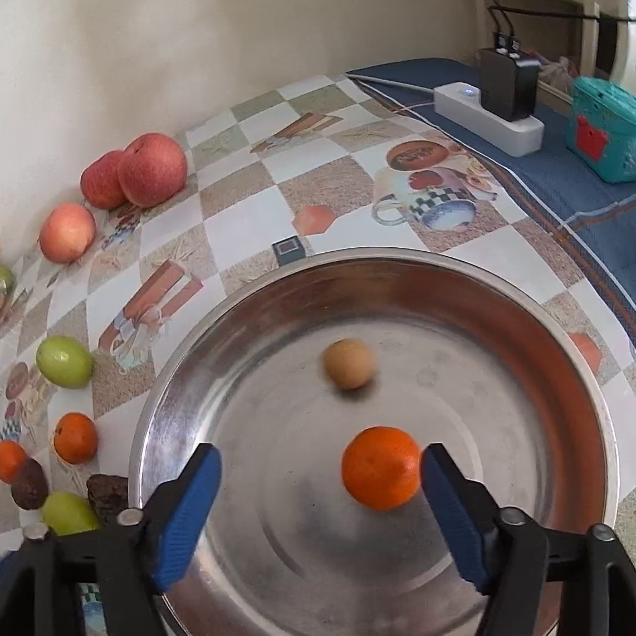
Query: Is the small tan fruit seen at (348, 363) wider than what fits between fingers that open to 0.6 inches?
Result: yes
Query: Moving the small tan fruit seen at (348, 363) toward the steel bowl seen at (592, 445): is that a move to the left or to the right in this view?
Result: right
Query: If someone dragged the small tan fruit seen at (348, 363) to the steel bowl seen at (592, 445), would that drag bring the object closer to the camera or farther from it?
Result: closer
